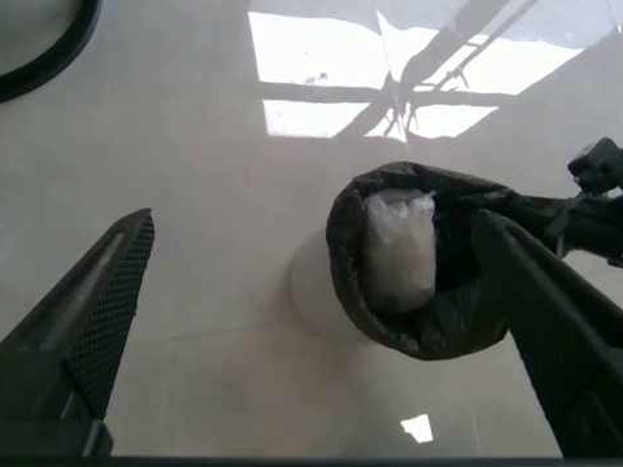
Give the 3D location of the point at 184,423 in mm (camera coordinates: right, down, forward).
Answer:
(-190, 286, 619)

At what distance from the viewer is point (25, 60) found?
65.5 cm

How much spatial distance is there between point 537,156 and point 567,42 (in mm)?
379

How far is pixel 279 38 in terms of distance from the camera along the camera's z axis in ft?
2.752

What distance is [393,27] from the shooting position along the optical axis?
94.7cm

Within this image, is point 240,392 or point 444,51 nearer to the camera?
point 240,392

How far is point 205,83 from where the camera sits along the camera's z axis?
2.501 feet

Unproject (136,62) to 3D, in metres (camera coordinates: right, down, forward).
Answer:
(-0.310, -0.304, 0.726)

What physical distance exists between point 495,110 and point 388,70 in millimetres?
277

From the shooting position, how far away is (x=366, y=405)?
28.69 inches

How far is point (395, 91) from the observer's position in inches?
35.74

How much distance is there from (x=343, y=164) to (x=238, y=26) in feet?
1.108

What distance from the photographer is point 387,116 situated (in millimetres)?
886

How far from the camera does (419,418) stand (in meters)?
0.759

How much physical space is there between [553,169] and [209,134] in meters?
0.795

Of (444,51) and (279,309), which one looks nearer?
(279,309)

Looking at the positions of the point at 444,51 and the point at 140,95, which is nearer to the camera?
the point at 140,95

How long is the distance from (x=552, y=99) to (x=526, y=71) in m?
0.094

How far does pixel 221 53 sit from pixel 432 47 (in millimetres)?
488

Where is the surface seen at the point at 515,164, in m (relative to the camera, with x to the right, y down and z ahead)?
(0.458, -0.157, 0.983)

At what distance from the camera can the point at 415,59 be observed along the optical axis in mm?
949
